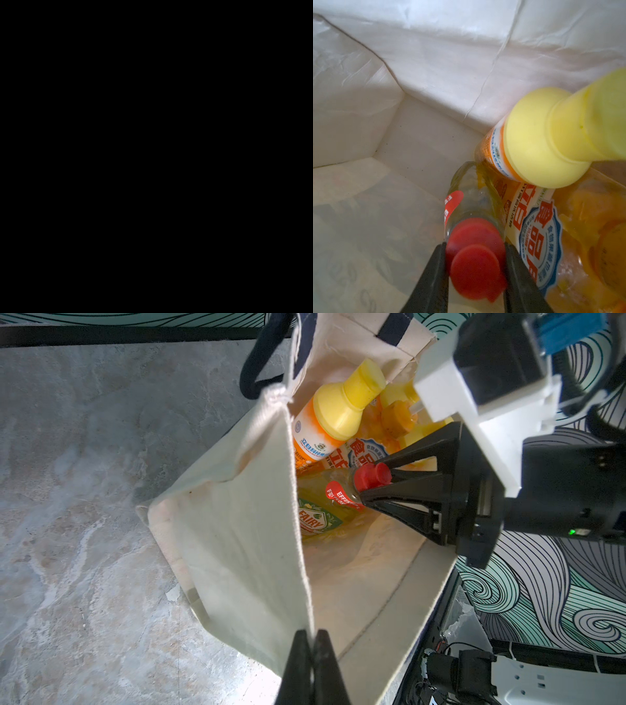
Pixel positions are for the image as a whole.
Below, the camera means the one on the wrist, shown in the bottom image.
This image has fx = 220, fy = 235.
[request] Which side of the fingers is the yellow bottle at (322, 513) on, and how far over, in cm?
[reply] Right by 1.7 cm.
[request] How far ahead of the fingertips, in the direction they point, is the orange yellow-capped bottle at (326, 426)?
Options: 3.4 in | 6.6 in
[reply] 6.6 in
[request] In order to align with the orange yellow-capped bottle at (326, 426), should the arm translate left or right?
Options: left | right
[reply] right
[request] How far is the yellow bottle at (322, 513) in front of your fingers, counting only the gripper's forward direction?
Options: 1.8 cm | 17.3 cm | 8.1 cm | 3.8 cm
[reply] 17.3 cm
